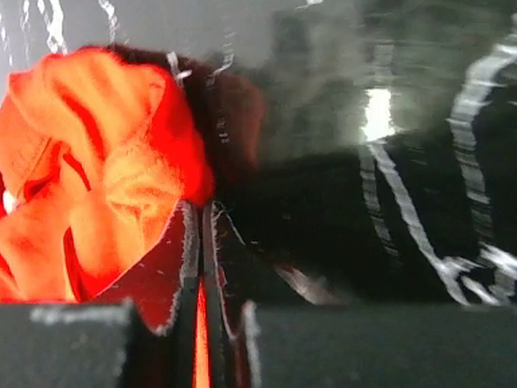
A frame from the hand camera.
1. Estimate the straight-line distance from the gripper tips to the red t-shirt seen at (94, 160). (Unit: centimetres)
Approximately 4.1 centimetres.
